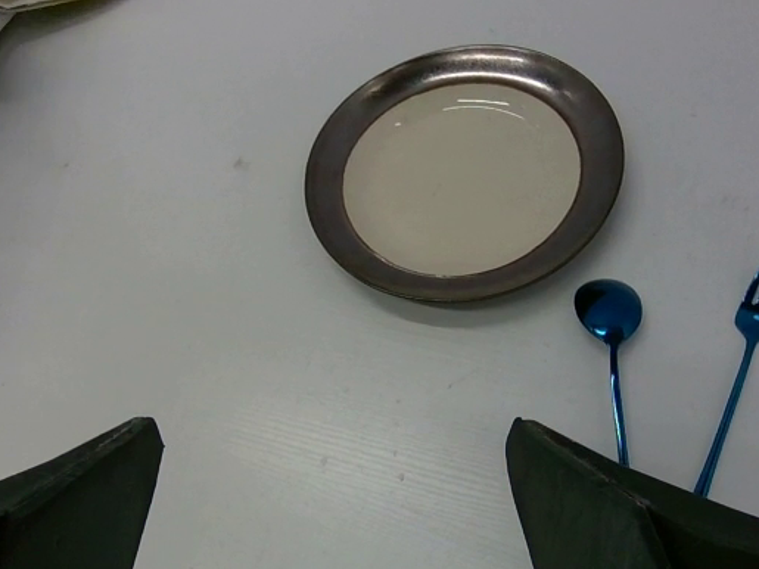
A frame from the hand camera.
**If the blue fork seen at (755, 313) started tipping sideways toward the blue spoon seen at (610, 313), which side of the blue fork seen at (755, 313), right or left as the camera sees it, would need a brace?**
left

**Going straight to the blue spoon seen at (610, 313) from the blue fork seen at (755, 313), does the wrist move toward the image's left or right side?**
left

